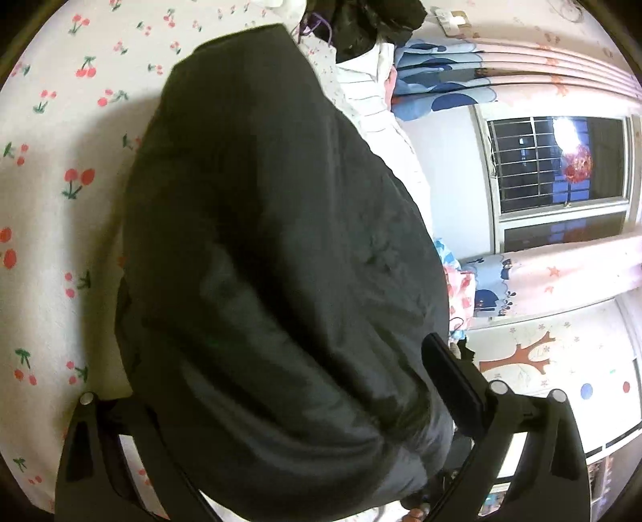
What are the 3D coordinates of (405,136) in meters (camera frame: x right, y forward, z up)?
(0.353, 0.898, 0.562)

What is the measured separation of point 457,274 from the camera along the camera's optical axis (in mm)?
1090

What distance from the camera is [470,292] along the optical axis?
108.3 centimetres

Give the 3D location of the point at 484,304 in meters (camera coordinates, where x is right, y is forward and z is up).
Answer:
(1.065, 1.353, -0.227)

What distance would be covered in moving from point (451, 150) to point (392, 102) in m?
0.378

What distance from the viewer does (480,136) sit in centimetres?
86.3

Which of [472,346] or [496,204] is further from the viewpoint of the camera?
[472,346]

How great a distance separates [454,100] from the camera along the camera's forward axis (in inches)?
28.02

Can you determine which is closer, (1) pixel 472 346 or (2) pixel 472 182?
(2) pixel 472 182

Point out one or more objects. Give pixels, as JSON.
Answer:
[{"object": "big dark padded garment", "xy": [273, 240]}, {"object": "barred window", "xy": [562, 160]}]

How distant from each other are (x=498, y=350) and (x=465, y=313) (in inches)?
31.81

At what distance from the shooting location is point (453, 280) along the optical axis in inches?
37.21

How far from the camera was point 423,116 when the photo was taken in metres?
0.830

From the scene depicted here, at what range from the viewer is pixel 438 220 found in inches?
48.98

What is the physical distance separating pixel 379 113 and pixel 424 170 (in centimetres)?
55.3

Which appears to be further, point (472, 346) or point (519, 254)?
point (472, 346)

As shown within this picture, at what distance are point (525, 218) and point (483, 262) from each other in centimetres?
42.0

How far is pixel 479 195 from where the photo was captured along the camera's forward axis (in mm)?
1067
